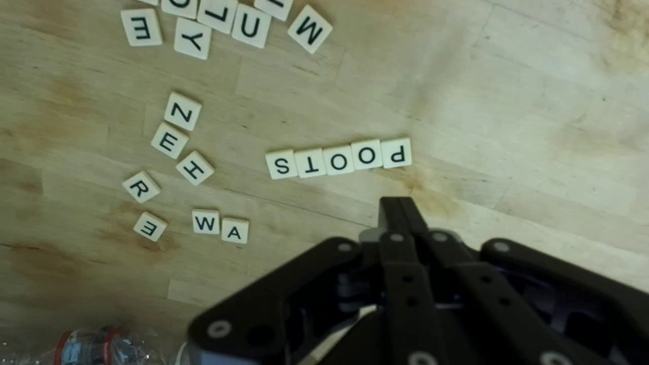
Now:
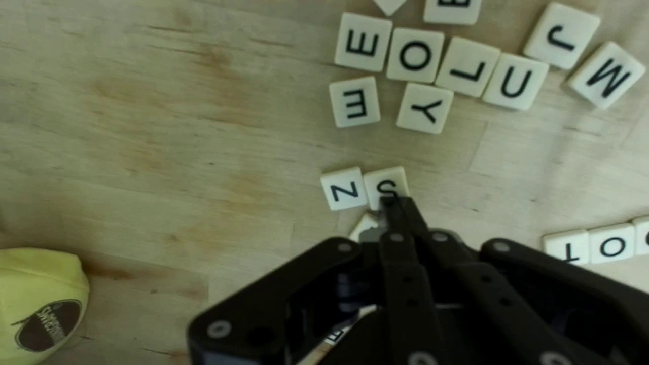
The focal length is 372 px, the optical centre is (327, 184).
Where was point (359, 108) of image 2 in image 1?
[144, 32]
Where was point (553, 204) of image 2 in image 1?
[297, 125]
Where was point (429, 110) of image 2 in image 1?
[194, 40]
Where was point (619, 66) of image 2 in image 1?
[314, 22]
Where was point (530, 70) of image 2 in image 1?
[258, 18]
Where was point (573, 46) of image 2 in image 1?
[282, 4]
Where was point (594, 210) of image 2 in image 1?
[325, 133]
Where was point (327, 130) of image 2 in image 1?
[125, 48]
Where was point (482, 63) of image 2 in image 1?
[226, 8]
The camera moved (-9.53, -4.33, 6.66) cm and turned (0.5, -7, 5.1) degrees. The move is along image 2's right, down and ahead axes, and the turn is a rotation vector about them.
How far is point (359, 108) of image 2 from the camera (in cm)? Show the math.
Same point in image 1: (144, 32)
Lens distortion: small
With the camera's turn undone = (144, 32) rotated by (-0.5, 7, -5.1) degrees = (186, 57)
Parallax in x = 186 - 359 = -173 px
Pixels from centre = 186 - 327 = -141 px
Depth = (focal length * move right - pixels from centre * move ahead) / parallax = (372 * (-9.53) - (-141) * 6.66) / (-173) = (-3545.16 - (-939.06)) / (-173) = -2606.1 / (-173) = 15.1 cm
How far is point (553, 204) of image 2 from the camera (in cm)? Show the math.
Same point in image 1: (297, 125)
Lens distortion: small
With the camera's turn undone = (297, 125) rotated by (-0.5, 7, -5.1) degrees = (338, 129)
Parallax in x = 338 - 553 = -215 px
Pixels from centre = 338 - 327 = 11 px
Depth = (focal length * move right - pixels from centre * move ahead) / parallax = (372 * (-9.53) - 11 * 6.66) / (-215) = (-3545.16 - 73.26) / (-215) = -3618.42 / (-215) = 16.8 cm
